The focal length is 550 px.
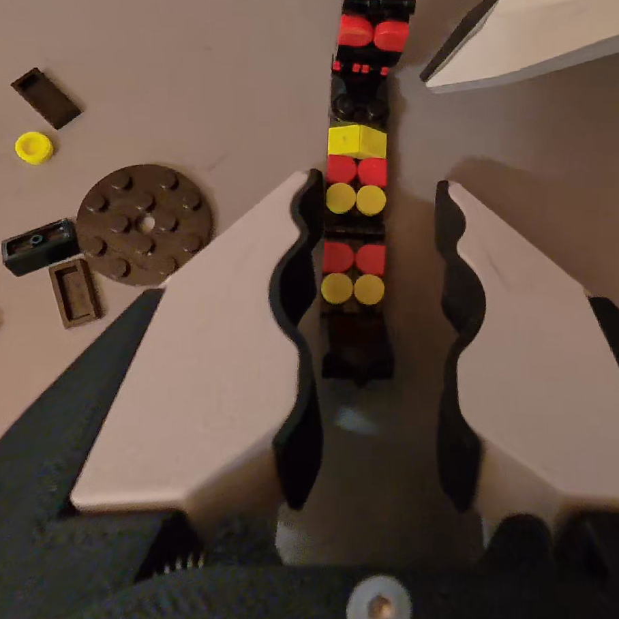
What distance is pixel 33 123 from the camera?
0.495ft

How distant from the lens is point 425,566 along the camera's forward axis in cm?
14.4

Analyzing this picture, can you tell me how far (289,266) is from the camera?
0.335 ft

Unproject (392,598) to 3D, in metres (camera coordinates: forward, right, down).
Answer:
(0.056, 0.009, 0.027)

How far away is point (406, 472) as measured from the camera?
14.6 cm

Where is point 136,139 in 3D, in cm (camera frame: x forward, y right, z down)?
(15.2, -4.5, -4.8)

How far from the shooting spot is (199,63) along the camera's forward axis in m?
0.15

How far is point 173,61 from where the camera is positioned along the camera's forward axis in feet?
0.51

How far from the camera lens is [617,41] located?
0.10 m

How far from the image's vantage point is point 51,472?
75mm

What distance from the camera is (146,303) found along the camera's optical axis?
3.82 inches
